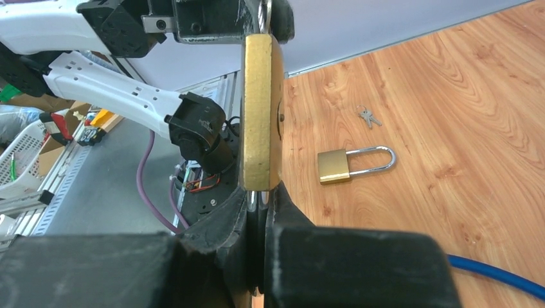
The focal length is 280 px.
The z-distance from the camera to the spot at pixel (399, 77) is 20.1in.
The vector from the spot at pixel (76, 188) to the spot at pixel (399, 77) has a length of 29.6in.
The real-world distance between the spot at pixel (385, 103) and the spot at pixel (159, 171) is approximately 18.5in.
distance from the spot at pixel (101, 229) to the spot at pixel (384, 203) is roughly 20.5in
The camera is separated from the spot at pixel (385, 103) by 19.1in.
